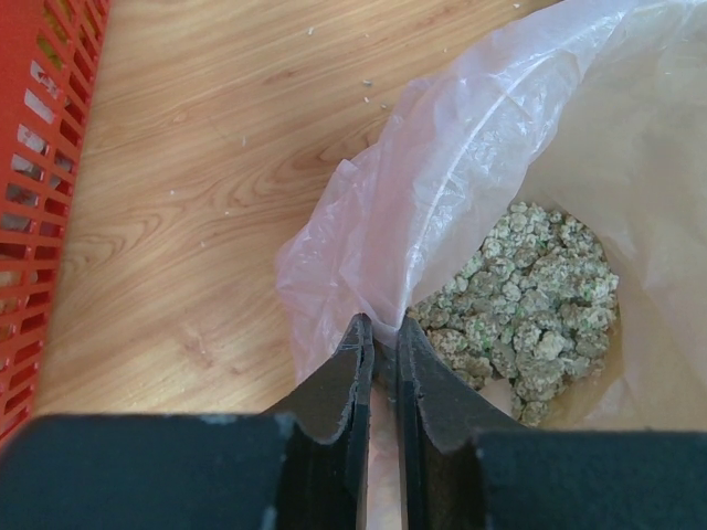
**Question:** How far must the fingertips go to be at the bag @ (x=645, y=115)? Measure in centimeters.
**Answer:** 17.5 cm from the fingertips.

